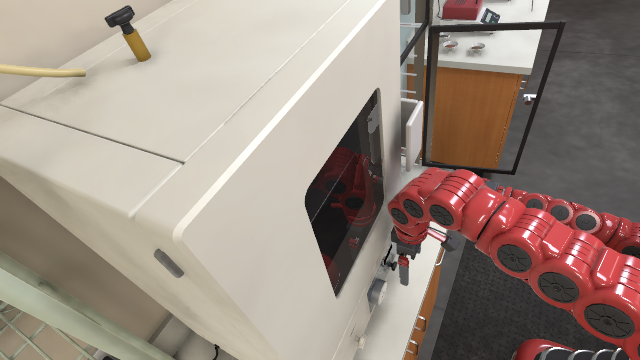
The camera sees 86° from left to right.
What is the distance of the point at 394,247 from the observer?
869 mm

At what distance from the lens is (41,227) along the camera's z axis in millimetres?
556

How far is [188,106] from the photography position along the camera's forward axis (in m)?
0.342

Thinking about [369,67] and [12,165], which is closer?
[12,165]

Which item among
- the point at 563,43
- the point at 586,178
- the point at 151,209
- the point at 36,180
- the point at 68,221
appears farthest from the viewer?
the point at 563,43

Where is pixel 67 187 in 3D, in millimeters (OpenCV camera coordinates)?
(-213, 6, 289)

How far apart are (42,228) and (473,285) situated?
6.416 ft

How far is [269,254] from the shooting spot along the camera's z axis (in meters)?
0.345

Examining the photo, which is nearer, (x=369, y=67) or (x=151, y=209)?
(x=151, y=209)

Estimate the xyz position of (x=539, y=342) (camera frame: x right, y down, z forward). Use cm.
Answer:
(94.5, 70.0, 147.1)

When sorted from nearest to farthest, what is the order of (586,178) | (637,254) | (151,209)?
(151,209) < (637,254) < (586,178)

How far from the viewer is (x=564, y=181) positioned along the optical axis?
2277 millimetres

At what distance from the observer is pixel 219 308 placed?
0.359m

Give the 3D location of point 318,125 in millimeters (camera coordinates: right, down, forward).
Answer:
(-2, -59, 369)

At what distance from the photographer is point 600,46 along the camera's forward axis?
3.217 meters

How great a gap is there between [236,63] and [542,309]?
202.4 cm

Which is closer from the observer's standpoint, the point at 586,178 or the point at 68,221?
the point at 68,221

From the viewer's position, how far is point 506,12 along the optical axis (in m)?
2.128

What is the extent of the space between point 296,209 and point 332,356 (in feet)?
1.275

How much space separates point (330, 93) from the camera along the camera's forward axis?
0.375m

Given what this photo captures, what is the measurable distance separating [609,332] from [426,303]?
0.991 meters

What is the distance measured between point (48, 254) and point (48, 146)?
34.1cm

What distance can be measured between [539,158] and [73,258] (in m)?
2.739
